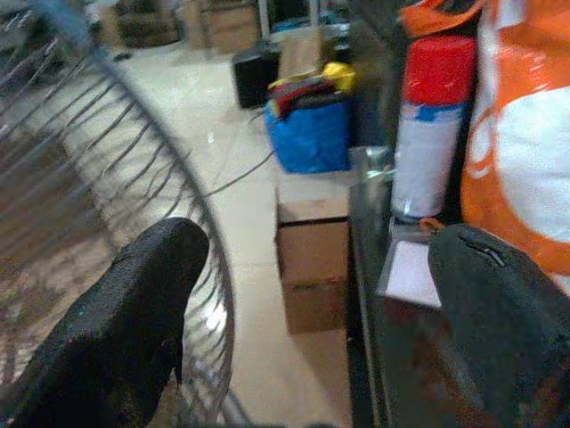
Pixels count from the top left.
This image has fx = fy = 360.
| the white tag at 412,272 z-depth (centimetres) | 36.4 |
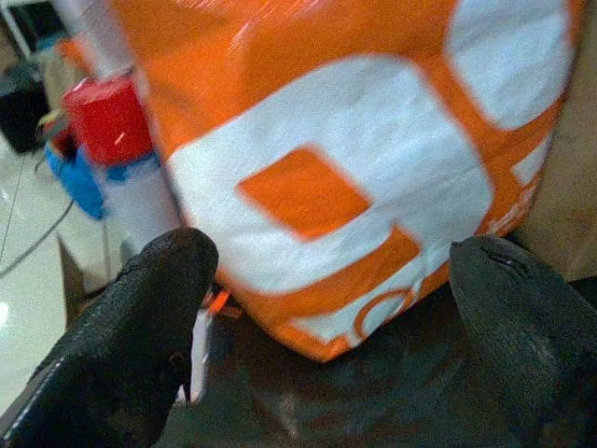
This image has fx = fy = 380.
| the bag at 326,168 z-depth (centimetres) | 21.8 |
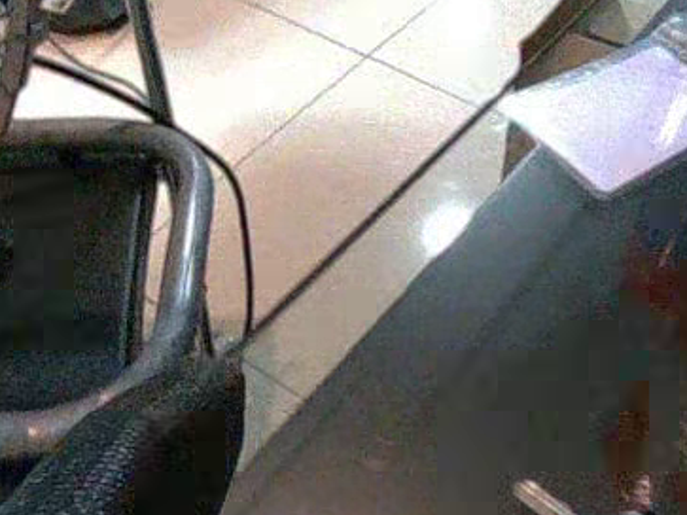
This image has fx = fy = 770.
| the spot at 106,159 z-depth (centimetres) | 54.9 |
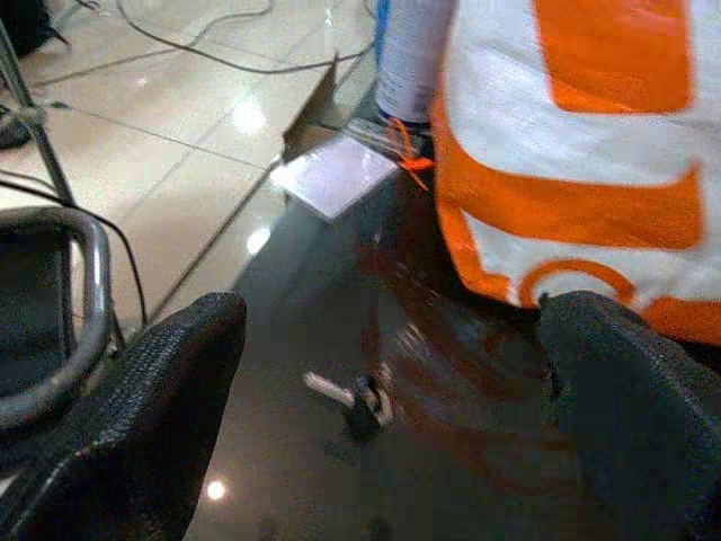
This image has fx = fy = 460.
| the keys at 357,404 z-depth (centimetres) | 22.4 |
